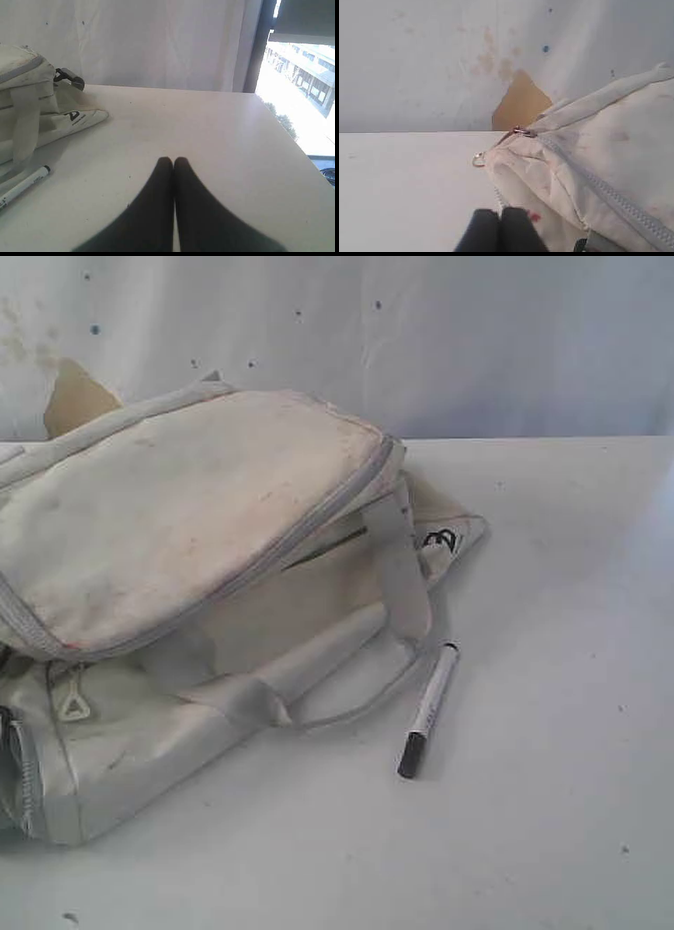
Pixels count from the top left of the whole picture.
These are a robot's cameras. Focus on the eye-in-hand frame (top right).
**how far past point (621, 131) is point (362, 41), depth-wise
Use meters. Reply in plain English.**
The distance from the camera to point (362, 41) exceeds that to point (621, 131) by 0.318 meters.

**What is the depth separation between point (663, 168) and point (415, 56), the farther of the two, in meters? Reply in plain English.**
The depth of point (415, 56) exceeds that of point (663, 168) by 0.363 meters.

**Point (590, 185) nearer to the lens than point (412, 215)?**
yes

